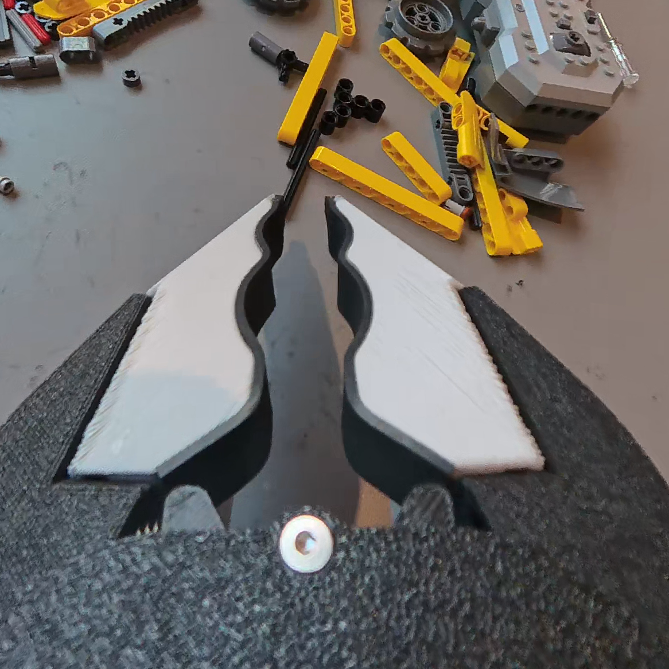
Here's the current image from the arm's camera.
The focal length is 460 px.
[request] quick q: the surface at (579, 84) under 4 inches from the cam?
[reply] no
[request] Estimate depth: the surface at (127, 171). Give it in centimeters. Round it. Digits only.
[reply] 17
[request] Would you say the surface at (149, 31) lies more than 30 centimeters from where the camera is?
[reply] no
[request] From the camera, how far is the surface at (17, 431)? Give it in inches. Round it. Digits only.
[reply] 3
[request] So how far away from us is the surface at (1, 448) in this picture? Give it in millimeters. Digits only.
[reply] 67
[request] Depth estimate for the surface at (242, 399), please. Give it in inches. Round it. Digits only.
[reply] 3
